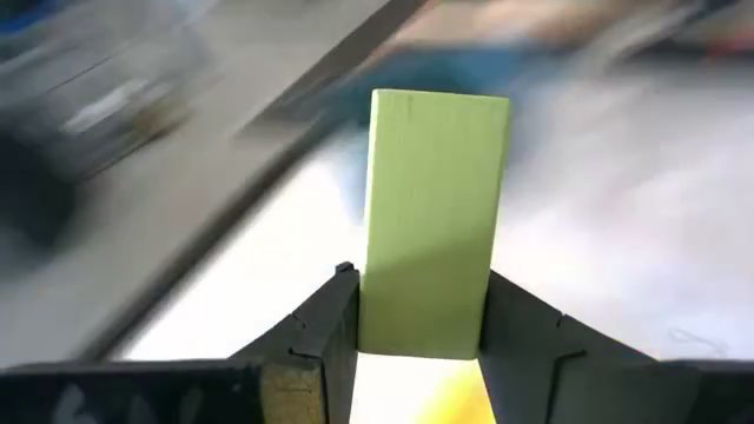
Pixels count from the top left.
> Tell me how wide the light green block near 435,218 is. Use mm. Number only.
30
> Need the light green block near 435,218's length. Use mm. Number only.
62
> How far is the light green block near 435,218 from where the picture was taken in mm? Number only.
88
